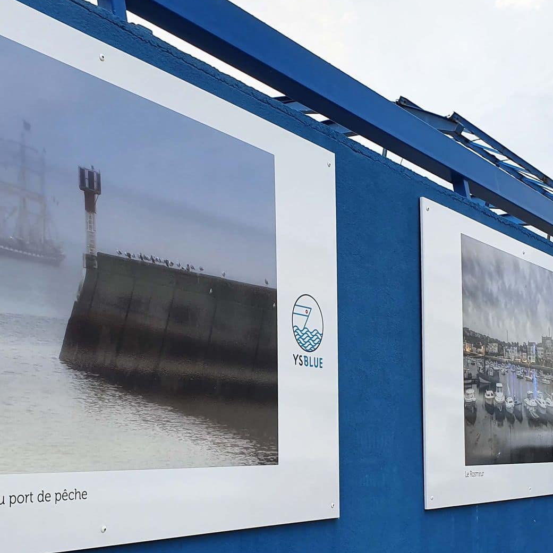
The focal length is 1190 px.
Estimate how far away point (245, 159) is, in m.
2.323
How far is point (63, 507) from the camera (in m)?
1.868
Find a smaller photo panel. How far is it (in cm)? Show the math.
Pixel: (503, 365)
Edge pixels: (482, 224), (521, 496)
Size in pixels = √((521 − 482)² + (496 − 224)²) = 275 px
Physical size ≈ 77.0 cm
Depth = focal length × physical size / size in pixels = 1190 × 77.0 / 275 = 333.2 cm
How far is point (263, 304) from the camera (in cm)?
230.5
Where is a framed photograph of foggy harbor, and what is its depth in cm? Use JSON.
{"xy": [19, 258], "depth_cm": 183.2}
